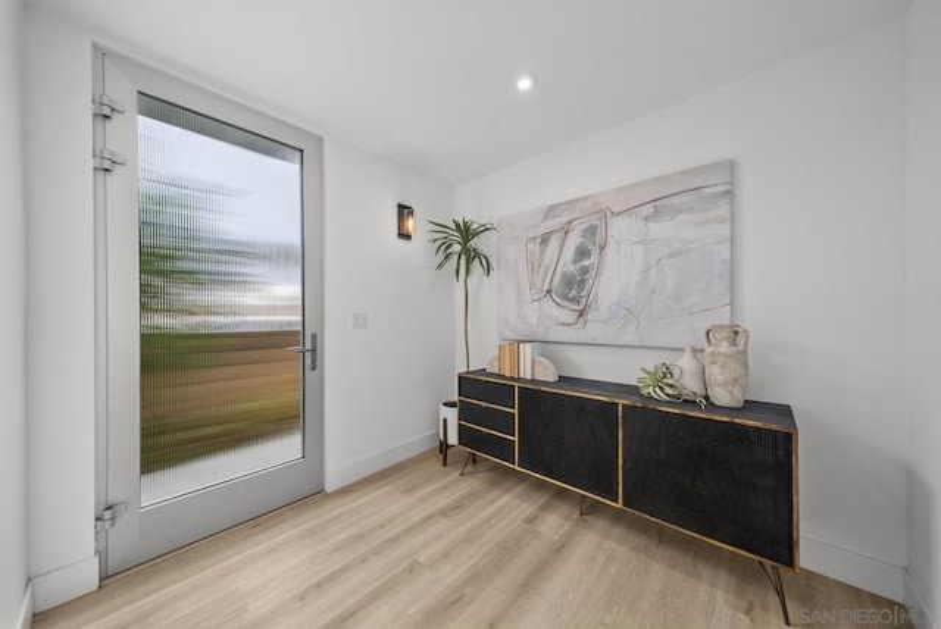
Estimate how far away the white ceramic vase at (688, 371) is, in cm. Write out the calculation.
Edge pixels: (689, 345), (694, 394)
Actual span ≈ 25.7 cm
Apparent span = √((694 - 689)² + (394 - 345)²) = 49 px
Focal length ≈ 350 px
Depth = focal length × actual span / apparent span = 350 × 25.7 / 49 = 183.6 cm
